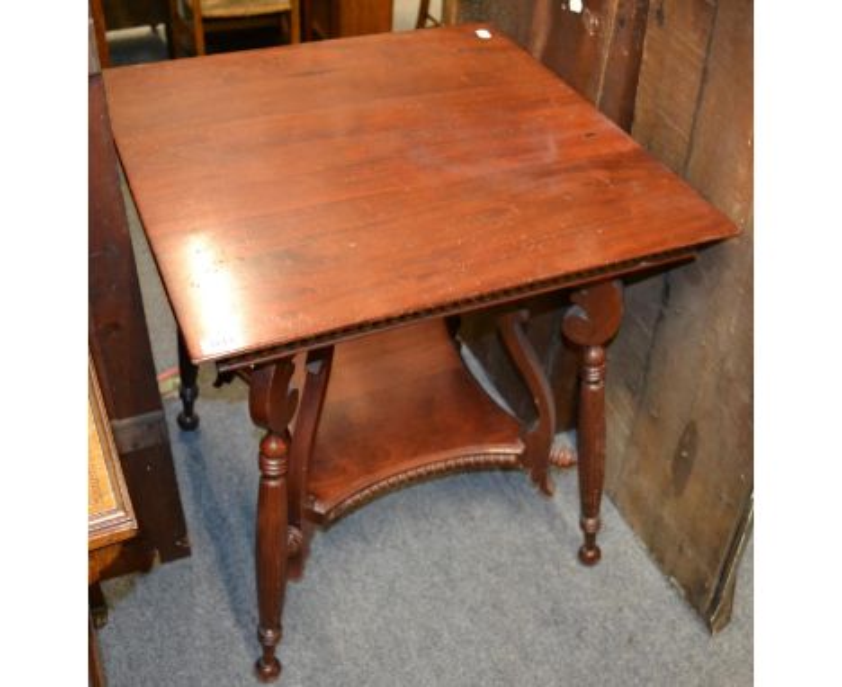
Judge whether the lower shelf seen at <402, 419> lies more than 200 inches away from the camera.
No
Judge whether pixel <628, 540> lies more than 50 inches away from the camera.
Yes
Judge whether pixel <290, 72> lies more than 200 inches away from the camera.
No
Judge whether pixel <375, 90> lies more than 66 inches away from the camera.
Yes
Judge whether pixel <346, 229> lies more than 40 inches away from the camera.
Yes
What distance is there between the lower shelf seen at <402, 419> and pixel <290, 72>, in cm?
Just about 71.3 centimetres.
